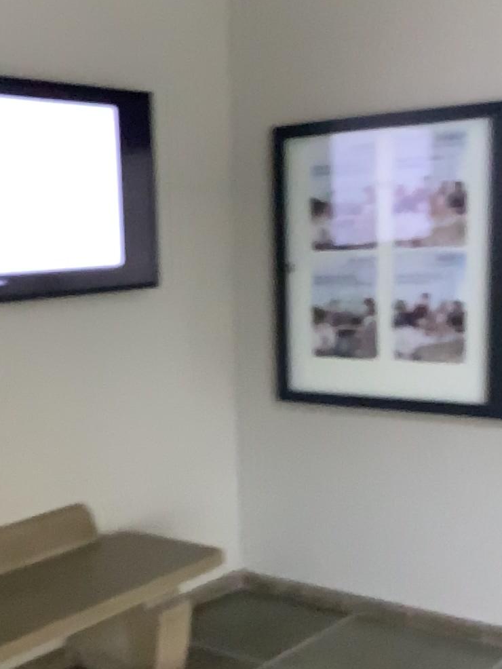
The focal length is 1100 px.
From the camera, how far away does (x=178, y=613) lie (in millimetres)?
3775

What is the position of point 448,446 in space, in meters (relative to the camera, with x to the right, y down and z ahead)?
(0.75, 0.43, 4.26)

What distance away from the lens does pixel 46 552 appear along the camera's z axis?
3.81m

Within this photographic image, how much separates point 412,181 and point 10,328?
1606mm

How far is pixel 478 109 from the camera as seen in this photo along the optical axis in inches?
159

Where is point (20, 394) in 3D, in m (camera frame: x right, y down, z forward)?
(-0.82, 0.21, 3.83)

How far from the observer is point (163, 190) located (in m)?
4.39

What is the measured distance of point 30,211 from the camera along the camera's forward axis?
3734 millimetres

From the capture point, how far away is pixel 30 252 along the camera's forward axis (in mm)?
3743

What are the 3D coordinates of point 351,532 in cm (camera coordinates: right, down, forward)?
(42, 82, 454)

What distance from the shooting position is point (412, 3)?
4149 millimetres

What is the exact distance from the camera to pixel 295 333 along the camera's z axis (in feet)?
14.9

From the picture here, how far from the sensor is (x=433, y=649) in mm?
4104
